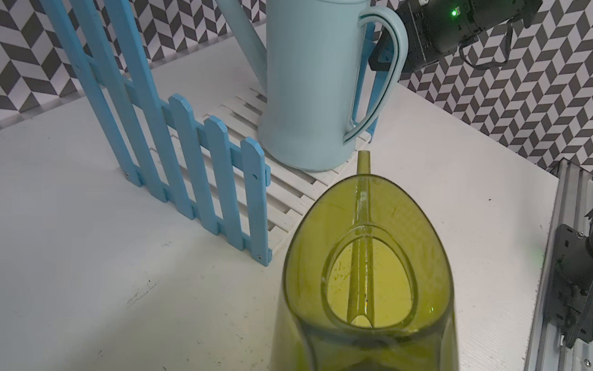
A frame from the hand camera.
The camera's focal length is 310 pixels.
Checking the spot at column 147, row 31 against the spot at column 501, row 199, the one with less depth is the spot at column 501, row 199.
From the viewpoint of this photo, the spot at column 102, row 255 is 38 centimetres away.
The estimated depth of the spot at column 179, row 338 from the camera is 32 centimetres.
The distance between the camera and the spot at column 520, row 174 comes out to 53 centimetres.
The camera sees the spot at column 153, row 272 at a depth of 37 centimetres.
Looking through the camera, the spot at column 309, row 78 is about 37 centimetres away.
